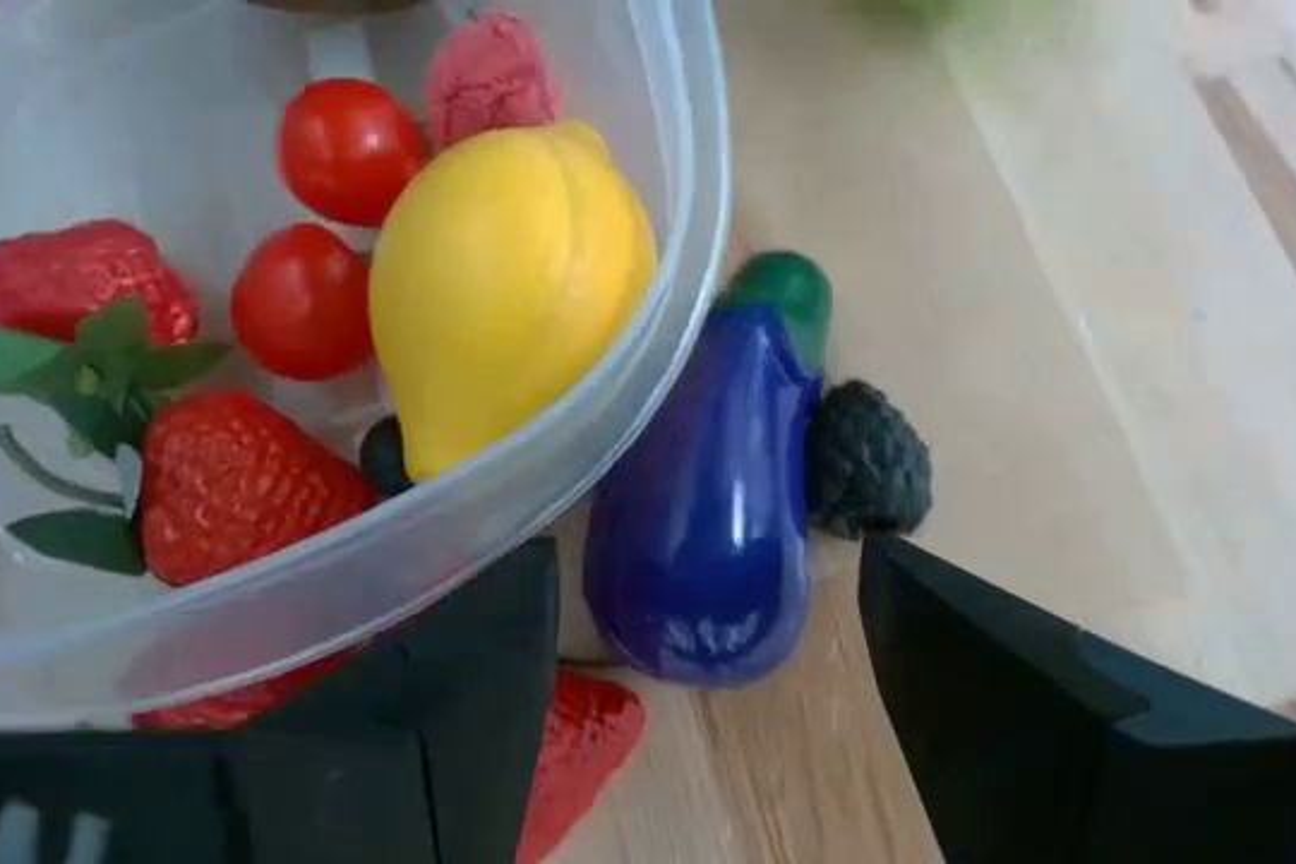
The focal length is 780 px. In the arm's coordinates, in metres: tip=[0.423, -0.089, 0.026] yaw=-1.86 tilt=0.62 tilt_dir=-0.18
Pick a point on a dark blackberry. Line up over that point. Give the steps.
Dark blackberry: pixel (867, 457)
Going straight down, the gripper lands at: (719, 572)
Gap right in the picture ≈ 0.023 m
Gap up in the picture ≈ 0.018 m
Picture right, in the arm's axes = (cos(yaw), sin(yaw)) = (cos(-1.86), sin(-1.86)) = (-0.285, -0.958)
Picture up, in the arm's axes = (-sin(yaw), cos(yaw)) = (0.958, -0.285)
Move = gap right × picture right + gap up × picture up = 0.023 × (-0.285, -0.958) + 0.018 × (0.958, -0.285) = (0.011, -0.027) m
Target = tip + move = (0.423, -0.089) + (0.011, -0.027) = (0.434, -0.116) m
Distance to move = √(0.011² + (-0.027)²) = 0.029 m
Lined up already (within 0.02 m)? 0.029 ≥ 0.02, so no
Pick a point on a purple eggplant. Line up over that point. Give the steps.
Purple eggplant: pixel (702, 519)
Going straight down, the gripper lands at: (719, 572)
Gap right in the picture ≈ -0.002 m
Gap up in the picture ≈ 0.008 m
Picture right, in the arm's axes = (cos(yaw), sin(yaw)) = (cos(-1.86), sin(-1.86)) = (-0.285, -0.958)
Picture up, in the arm's axes = (-sin(yaw), cos(yaw)) = (0.958, -0.285)
Move = gap right × picture right + gap up × picture up = -0.002 × (-0.285, -0.958) + 0.008 × (0.958, -0.285) = (0.008, 0.000) m
Target = tip + move = (0.423, -0.089) + (0.008, 0.000) = (0.431, -0.089) m
Distance to move = √(0.008² + 0.000²) = 0.008 m
Lined up already (within 0.02 m)? 0.008 < 0.02, so yes
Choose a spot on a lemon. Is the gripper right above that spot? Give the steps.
Lemon: pixel (505, 274)
Going straight down, the gripper lands at: (719, 572)
Gap right in the picture ≈ -0.029 m
Gap up in the picture ≈ 0.037 m
Picture right, in the arm's axes = (cos(yaw), sin(yaw)) = (cos(-1.86), sin(-1.86)) = (-0.285, -0.958)
Picture up, in the arm's axes = (-sin(yaw), cos(yaw)) = (0.958, -0.285)
Move = gap right × picture right + gap up × picture up = -0.029 × (-0.285, -0.958) + 0.037 × (0.958, -0.285) = (0.044, 0.017) m
Target = tip + move = (0.423, -0.089) + (0.044, 0.017) = (0.467, -0.072) m
Distance to move = √(0.044² + 0.017²) = 0.047 m
Lined up (within 0.02 m)? 0.047 ≥ 0.02, so no
